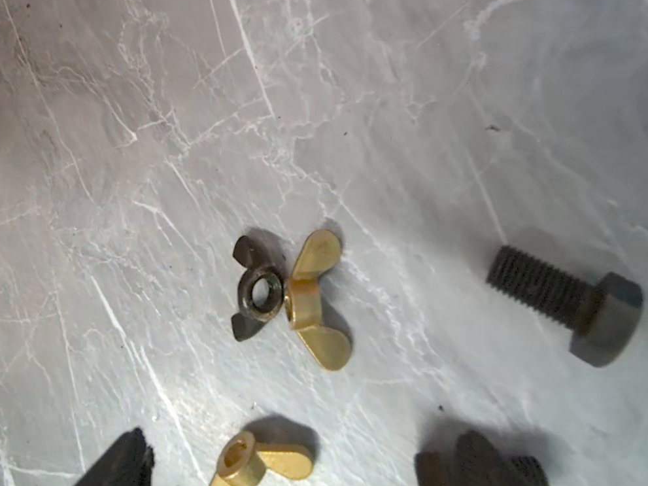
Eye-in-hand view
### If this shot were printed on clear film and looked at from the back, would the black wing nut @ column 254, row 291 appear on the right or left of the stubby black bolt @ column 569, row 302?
right

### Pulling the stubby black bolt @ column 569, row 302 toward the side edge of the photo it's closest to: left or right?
right

